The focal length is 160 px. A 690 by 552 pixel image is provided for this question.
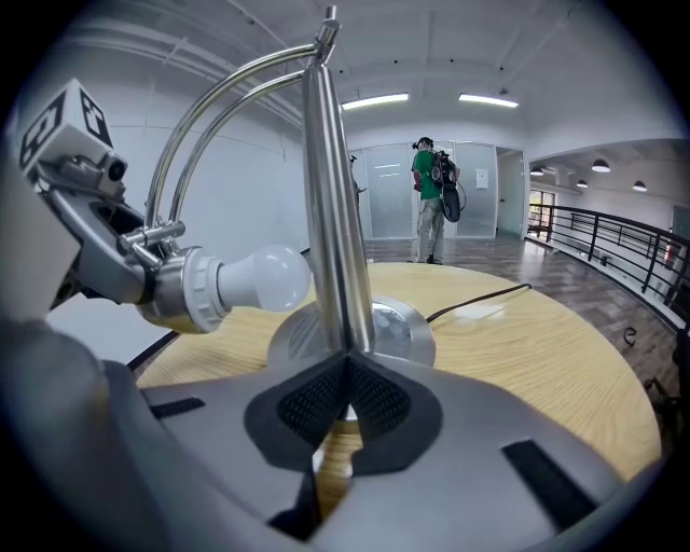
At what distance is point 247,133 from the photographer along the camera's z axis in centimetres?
198.0

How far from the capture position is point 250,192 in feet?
7.42

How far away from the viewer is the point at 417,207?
3.81 m

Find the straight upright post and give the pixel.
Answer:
(331, 237)

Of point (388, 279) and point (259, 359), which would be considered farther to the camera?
point (388, 279)

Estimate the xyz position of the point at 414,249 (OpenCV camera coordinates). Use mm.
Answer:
(1376, -443, 3107)

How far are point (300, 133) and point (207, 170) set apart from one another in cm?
288.9

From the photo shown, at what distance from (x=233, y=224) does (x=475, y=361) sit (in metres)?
2.71

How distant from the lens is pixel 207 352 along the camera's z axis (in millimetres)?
153

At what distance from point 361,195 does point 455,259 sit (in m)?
2.92

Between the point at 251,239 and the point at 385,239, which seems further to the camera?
the point at 385,239

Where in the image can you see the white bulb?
[257, 277]

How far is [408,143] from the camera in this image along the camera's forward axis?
10.844 feet

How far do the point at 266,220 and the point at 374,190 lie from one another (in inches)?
111.87

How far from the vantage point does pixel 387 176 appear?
12.401 ft

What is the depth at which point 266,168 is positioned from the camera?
8.258 feet

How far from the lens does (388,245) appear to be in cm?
369.8

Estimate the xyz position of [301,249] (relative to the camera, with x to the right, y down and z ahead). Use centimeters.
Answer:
(-102.9, -50.9, 365.7)

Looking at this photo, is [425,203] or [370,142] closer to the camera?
[425,203]
